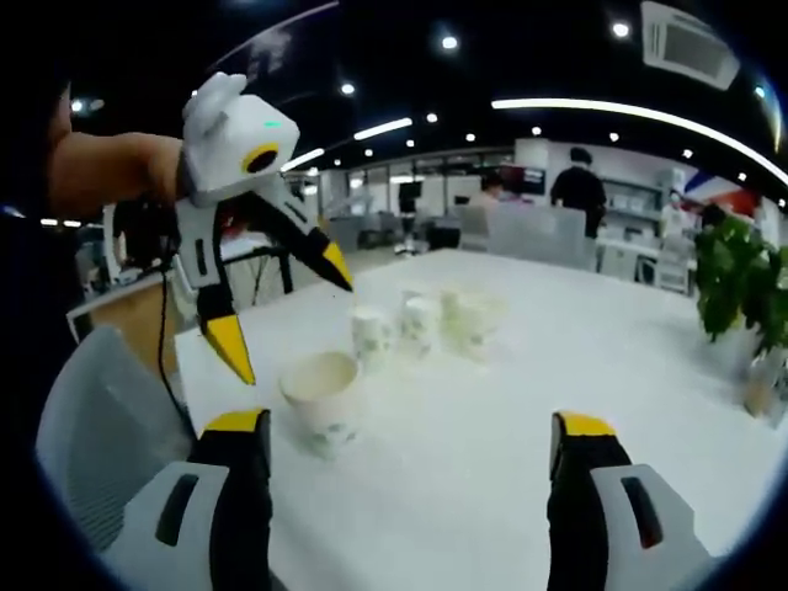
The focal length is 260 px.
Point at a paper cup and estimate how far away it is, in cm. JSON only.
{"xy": [373, 333], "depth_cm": 32.8}
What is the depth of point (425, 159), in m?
4.98
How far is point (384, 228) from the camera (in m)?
5.22
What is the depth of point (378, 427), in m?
0.26
